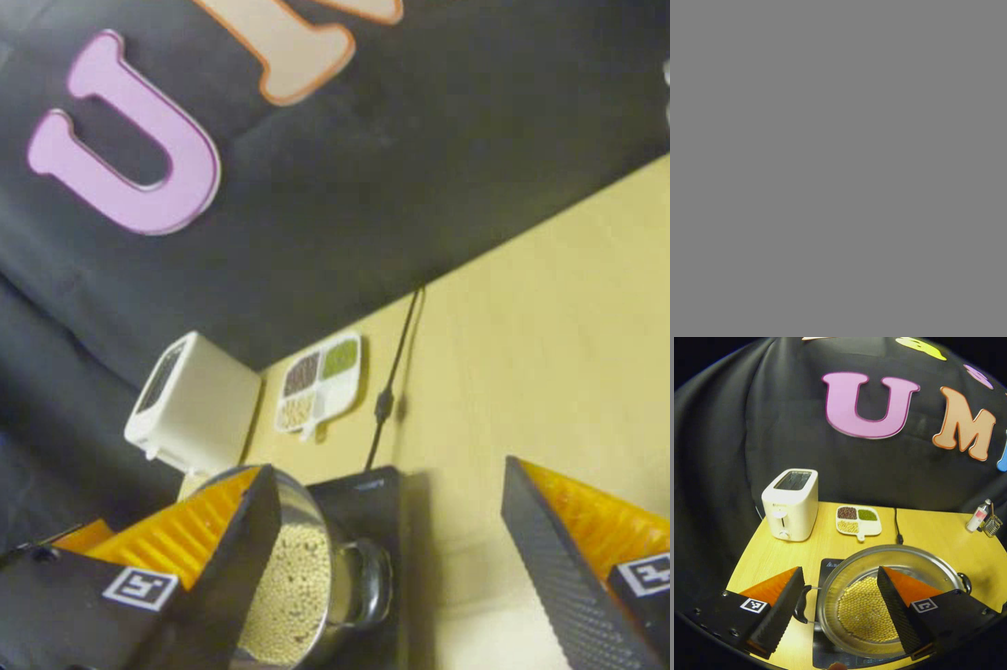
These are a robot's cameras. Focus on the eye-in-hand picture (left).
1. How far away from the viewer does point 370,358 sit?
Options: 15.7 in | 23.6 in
23.6 in
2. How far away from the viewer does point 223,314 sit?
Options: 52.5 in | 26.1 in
26.1 in
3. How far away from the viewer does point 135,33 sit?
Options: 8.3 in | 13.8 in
13.8 in
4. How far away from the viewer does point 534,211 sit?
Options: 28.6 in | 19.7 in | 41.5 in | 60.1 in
19.7 in
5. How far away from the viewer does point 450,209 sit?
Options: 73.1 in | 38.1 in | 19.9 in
19.9 in
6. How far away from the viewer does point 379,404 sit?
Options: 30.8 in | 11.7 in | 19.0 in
19.0 in
